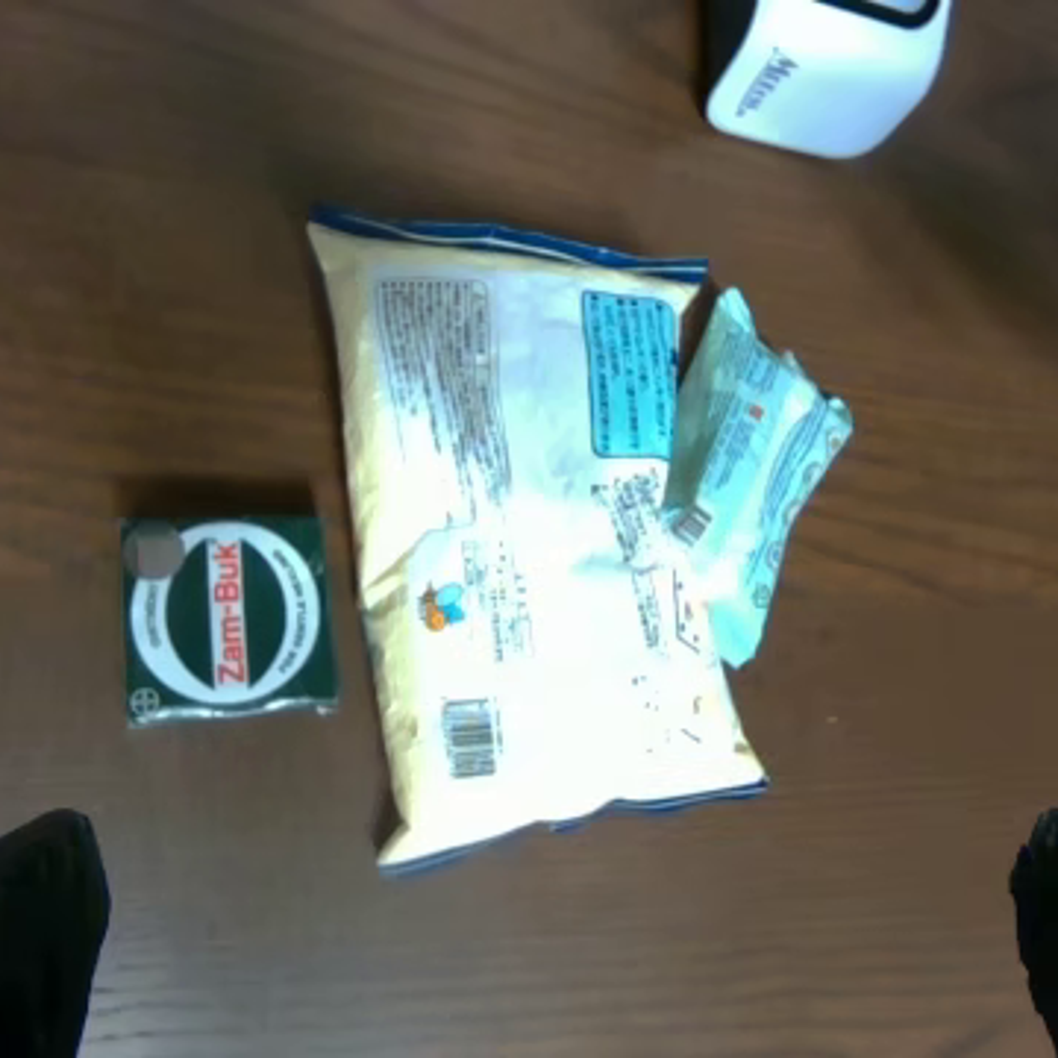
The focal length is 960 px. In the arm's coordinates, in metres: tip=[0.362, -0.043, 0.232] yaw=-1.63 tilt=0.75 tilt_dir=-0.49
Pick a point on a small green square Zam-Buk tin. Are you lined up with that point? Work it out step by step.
Small green square Zam-Buk tin: pixel (227, 577)
Where the gripper would land, going straight down: (285, 771)
Offset right in the image: about -0.024 m
Offset up in the image: about 0.060 m
Image right, in the arm's axes = (cos(yaw), sin(yaw)) = (cos(-1.63), sin(-1.63)) = (-0.059, -0.998)
Image up, in the arm's axes = (-sin(yaw), cos(yaw)) = (0.998, -0.059)
Move = offset right * image right + offset up * image up = -0.024 * (-0.059, -0.998) + 0.060 * (0.998, -0.059) = (0.061, 0.020) m
Target = tip + move = (0.362, -0.043) + (0.061, 0.020) = (0.423, -0.023) m
Distance to move = sqrt(0.061^2 + 0.020^2) = 0.064 m
Lined up (within 0.02 m)? 0.064 >= 0.02, so no
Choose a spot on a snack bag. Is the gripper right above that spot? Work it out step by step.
Snack bag: pixel (559, 718)
Where the gripper would land, going straight down: (285, 771)
Offset right in the image: about 0.080 m
Offset up in the image: about 0.018 m
Image right, in the arm's axes = (cos(yaw), sin(yaw)) = (cos(-1.63), sin(-1.63)) = (-0.059, -0.998)
Image up, in the arm's axes = (-sin(yaw), cos(yaw)) = (0.998, -0.059)
Move = offset right * image right + offset up * image up = 0.080 * (-0.059, -0.998) + 0.018 * (0.998, -0.059) = (0.013, -0.081) m
Target = tip + move = (0.362, -0.043) + (0.013, -0.081) = (0.375, -0.124) m
Distance to move = sqrt(0.013^2 + (-0.081)^2) = 0.082 m
Lined up (within 0.02 m)? 0.082 >= 0.02, so no
